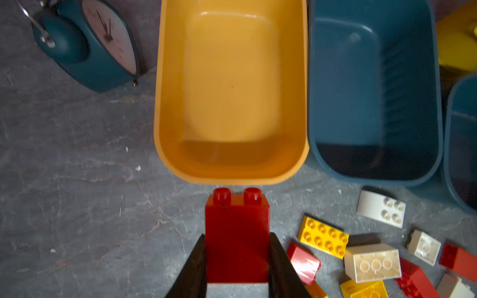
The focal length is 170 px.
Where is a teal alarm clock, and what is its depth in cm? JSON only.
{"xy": [82, 31], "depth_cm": 15.9}
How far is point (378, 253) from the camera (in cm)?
21.9
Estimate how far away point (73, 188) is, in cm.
21.8
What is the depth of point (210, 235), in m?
0.08
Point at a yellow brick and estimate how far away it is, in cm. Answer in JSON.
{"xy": [325, 238], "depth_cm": 22.8}
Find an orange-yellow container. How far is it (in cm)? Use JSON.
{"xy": [231, 113], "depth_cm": 24.0}
